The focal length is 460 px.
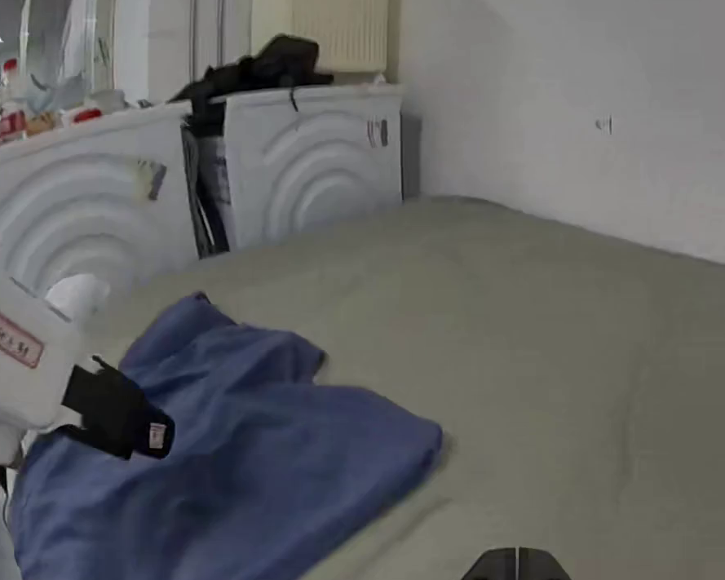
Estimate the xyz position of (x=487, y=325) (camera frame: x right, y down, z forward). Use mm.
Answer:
(153, 44, 558)

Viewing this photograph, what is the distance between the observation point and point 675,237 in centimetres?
89.1

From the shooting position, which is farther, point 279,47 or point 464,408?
point 279,47

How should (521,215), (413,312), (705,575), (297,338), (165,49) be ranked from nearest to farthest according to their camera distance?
(705,575) < (297,338) < (413,312) < (521,215) < (165,49)

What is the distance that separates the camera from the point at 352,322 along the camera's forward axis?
614 millimetres

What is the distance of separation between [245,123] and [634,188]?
36.28 inches

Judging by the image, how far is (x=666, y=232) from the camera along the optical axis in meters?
0.91

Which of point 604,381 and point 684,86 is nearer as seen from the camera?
point 604,381

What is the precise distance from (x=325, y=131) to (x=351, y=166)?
0.13 m

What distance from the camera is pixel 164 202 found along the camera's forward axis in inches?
38.31

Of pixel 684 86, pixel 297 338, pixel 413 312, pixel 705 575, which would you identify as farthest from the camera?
pixel 684 86

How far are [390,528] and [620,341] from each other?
36.7 cm

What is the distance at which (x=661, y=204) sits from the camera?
902mm

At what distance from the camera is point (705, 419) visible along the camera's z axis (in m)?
0.33

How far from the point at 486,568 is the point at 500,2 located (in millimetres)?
1370

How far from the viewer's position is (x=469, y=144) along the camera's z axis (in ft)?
4.33

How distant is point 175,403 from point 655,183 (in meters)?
1.03

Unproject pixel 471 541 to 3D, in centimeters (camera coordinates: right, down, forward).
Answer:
(6.5, 16.7, 27.3)

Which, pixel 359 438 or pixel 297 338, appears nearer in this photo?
pixel 359 438

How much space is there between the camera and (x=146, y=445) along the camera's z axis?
311mm

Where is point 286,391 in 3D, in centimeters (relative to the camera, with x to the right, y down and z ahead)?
(-7.8, 9.6, 45.5)

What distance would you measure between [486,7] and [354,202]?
667 millimetres

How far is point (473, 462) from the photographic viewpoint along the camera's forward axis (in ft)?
1.13
